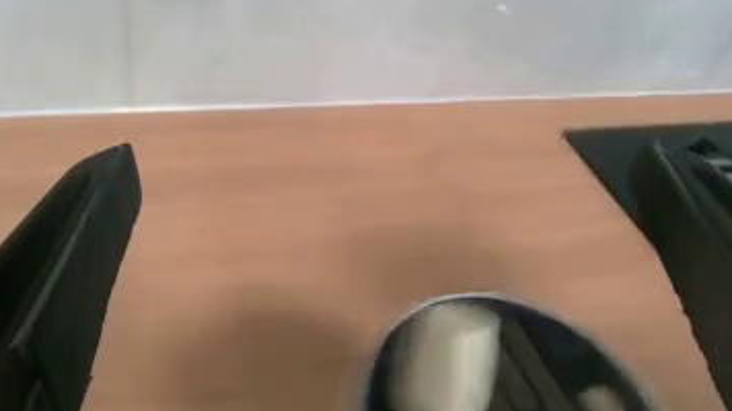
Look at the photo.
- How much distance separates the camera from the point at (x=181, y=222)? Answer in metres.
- approx. 0.529 m
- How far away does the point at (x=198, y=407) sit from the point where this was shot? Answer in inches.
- approx. 16.7 in
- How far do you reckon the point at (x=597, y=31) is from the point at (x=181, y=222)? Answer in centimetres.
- approx. 52.5 cm
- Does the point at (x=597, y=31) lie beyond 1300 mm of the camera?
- no
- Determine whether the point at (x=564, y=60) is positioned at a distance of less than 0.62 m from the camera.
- no
